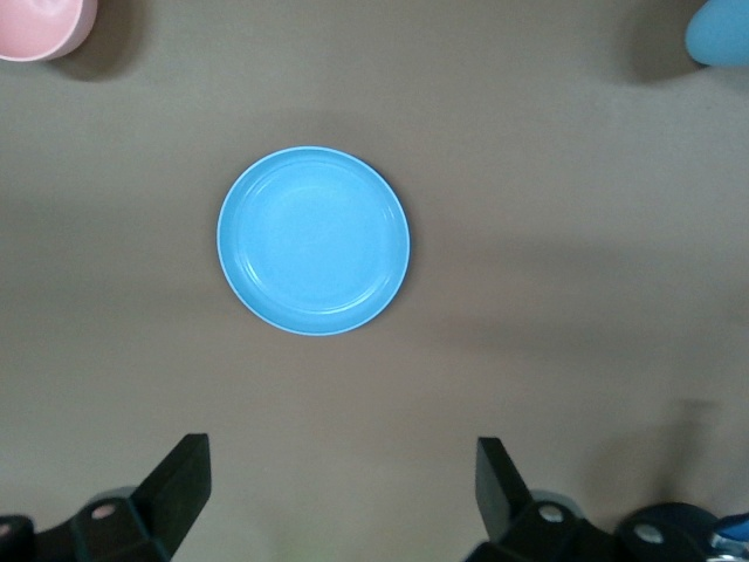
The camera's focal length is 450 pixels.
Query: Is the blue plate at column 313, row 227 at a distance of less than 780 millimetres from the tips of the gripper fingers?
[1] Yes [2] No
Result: [1]
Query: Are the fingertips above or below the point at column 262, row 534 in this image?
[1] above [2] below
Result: [1]
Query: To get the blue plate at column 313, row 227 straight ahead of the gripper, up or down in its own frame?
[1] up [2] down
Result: [1]
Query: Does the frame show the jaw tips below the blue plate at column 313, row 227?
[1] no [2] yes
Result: [2]
